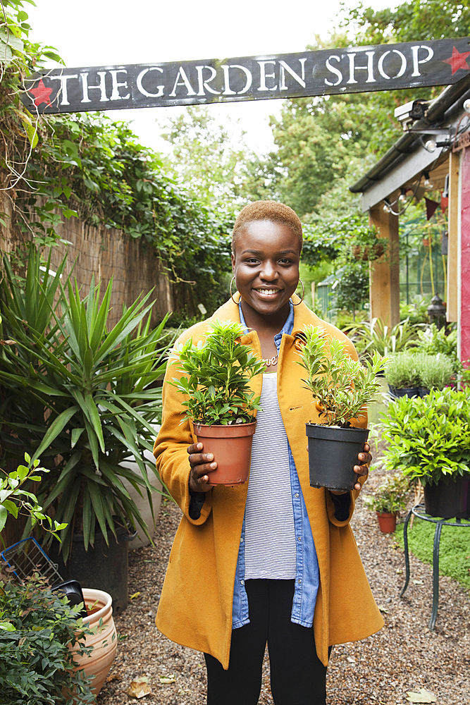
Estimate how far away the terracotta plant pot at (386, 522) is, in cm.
411.3
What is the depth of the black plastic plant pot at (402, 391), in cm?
507.8
